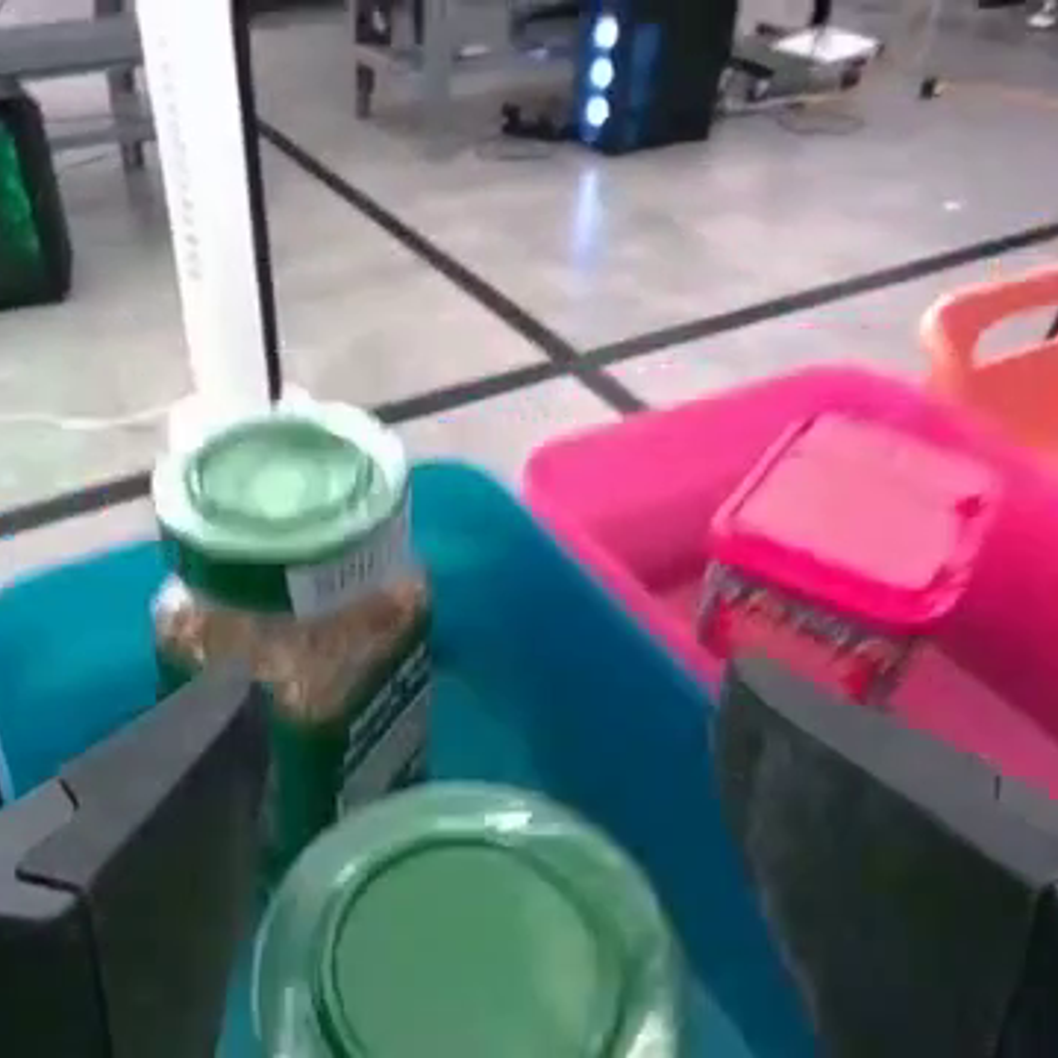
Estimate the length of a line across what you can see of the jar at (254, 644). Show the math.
True span ≈ 4.9 cm
Edges: (159, 661), (426, 615)
Span in the image = √((426 − 159)² + (661 − 615)²) = 271 px
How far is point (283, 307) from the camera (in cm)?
236.0
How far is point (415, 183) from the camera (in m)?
3.044
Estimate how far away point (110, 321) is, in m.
2.412
